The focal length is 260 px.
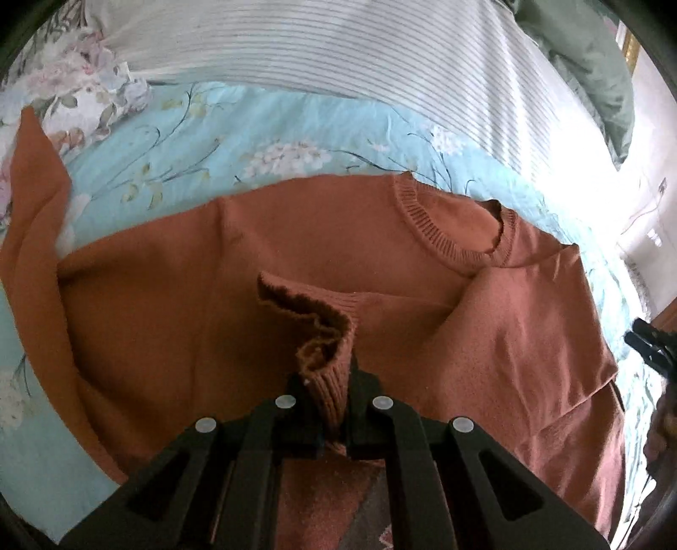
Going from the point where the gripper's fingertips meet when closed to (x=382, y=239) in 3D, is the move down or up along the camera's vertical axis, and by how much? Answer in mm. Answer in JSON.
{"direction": "up", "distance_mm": 68}

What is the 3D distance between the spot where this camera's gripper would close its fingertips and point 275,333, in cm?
3.1

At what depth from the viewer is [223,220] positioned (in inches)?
6.34

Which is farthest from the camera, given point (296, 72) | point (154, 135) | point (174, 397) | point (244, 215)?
point (296, 72)

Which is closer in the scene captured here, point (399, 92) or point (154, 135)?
point (154, 135)

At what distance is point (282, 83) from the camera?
28.6 cm

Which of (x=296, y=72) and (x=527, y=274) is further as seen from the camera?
(x=296, y=72)

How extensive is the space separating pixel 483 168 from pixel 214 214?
0.400 meters

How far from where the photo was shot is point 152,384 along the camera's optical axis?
0.114m

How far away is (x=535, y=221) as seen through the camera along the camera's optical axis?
12.55 inches

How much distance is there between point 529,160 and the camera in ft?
1.157

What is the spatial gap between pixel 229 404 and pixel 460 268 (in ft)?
0.621

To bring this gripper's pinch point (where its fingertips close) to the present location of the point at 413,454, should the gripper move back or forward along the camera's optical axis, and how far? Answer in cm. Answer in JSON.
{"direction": "back", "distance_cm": 7.7}

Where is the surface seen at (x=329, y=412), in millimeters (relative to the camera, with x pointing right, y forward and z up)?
(-1, 80, -43)

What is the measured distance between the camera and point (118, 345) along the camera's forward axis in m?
0.115

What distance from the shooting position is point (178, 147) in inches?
8.19

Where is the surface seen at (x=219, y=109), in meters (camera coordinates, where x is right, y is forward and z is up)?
(-0.142, 0.250, 0.219)

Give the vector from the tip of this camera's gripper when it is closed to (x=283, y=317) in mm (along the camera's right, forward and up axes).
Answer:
(-26, 4, 17)

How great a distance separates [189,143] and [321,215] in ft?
0.574

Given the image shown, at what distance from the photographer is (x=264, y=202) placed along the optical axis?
179 millimetres

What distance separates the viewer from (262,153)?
228mm

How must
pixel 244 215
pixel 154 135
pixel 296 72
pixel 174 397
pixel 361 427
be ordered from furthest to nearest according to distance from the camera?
pixel 296 72 → pixel 154 135 → pixel 244 215 → pixel 174 397 → pixel 361 427

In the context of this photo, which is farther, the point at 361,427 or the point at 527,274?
the point at 527,274

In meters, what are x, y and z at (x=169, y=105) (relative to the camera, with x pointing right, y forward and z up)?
(-0.219, 0.236, 0.240)

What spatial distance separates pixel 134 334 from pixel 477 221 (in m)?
0.322

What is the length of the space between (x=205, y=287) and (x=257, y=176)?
119 millimetres

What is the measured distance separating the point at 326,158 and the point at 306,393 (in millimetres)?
232
